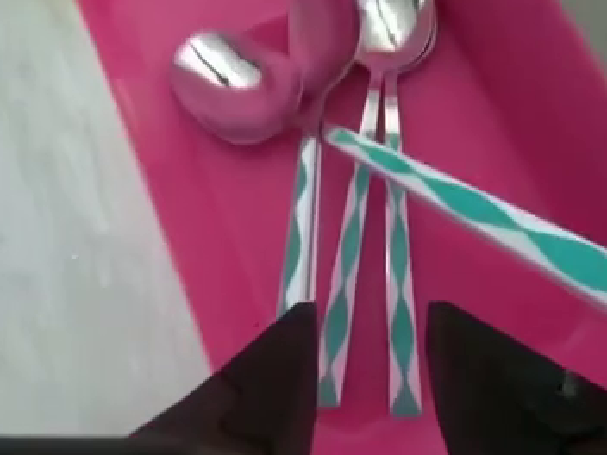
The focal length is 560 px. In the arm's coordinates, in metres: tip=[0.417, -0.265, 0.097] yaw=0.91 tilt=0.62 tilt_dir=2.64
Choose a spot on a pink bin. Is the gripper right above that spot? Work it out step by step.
Pink bin: pixel (575, 138)
Where the gripper would land: (375, 343)
Offset right in the image ≈ 0.063 m
Offset up in the image ≈ 0.059 m
Image right, in the arm's axes = (cos(yaw), sin(yaw)) = (cos(0.91), sin(0.91)) = (0.614, 0.790)
Image up, in the arm's axes = (-sin(yaw), cos(yaw)) = (-0.790, 0.614)
Move = offset right × image right + offset up × image up = 0.063 × (0.614, 0.790) + 0.059 × (-0.790, 0.614) = (-0.008, 0.086) m
Goal = tip + move = (0.417, -0.265) + (-0.008, 0.086) = (0.409, -0.179) m
Distance to move = √((-0.008)² + 0.086²) = 0.086 m
Lined up (within 0.02 m)? 0.086 ≥ 0.02, so no
